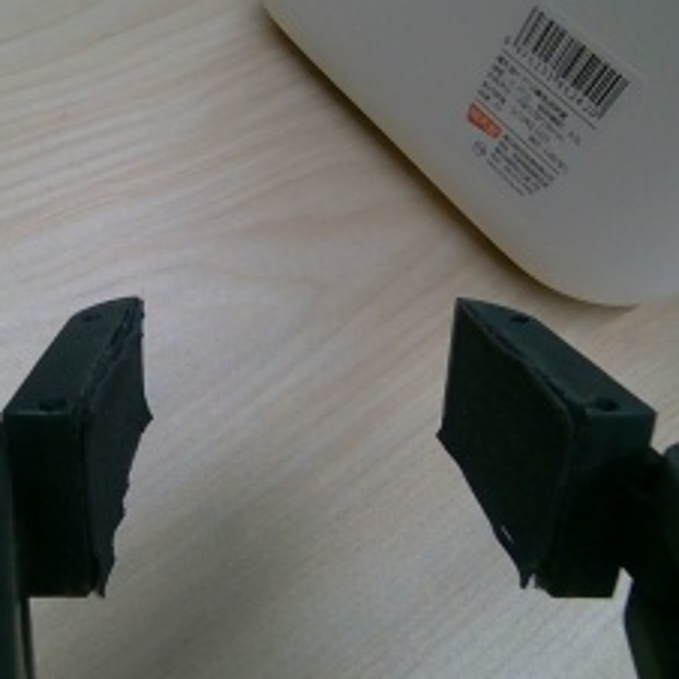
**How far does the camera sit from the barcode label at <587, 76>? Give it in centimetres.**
Maybe 12.5 cm.

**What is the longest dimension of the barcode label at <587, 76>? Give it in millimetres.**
Somewhere around 23 mm.

